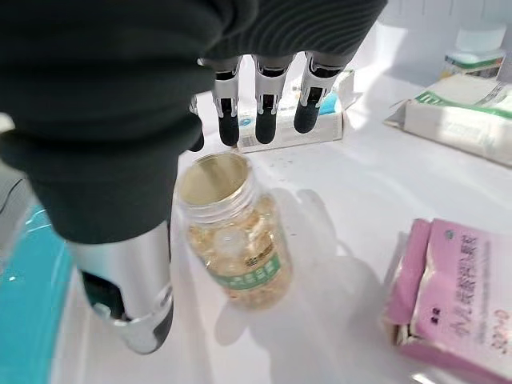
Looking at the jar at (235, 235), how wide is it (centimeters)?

It measures about 5.1 cm.

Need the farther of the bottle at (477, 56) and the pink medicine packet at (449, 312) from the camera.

The bottle is farther.

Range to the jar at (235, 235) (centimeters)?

That's 12.3 cm.

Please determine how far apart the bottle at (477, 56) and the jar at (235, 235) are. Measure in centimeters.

It's about 32.2 cm.

